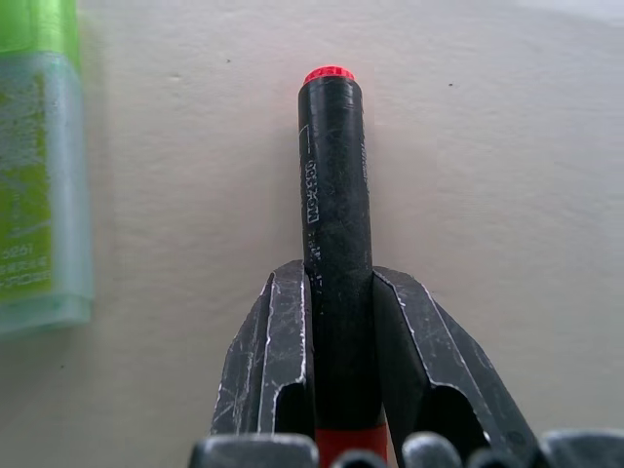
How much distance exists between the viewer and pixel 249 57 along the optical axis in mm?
123

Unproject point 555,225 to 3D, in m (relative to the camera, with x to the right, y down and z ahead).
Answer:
(0.080, -0.003, 0.123)

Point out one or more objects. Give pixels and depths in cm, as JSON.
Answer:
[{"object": "red marker", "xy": [334, 243], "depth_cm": 9.1}]

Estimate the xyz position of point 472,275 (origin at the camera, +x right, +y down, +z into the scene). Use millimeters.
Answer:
(49, 12, 115)

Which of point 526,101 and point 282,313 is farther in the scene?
point 526,101

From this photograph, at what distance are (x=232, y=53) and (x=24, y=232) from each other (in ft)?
0.260

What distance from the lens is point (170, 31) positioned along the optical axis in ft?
0.400

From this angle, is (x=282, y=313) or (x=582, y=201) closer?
(x=282, y=313)

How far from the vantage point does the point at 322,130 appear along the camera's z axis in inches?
3.89

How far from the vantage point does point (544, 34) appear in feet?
0.461

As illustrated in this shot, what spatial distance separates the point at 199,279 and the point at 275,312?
39mm

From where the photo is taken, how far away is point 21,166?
0.300ft

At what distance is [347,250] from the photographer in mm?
91

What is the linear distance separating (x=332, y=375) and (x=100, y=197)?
78 mm

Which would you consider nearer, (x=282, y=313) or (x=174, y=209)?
(x=282, y=313)

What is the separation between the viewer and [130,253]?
0.103 metres

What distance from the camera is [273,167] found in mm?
115
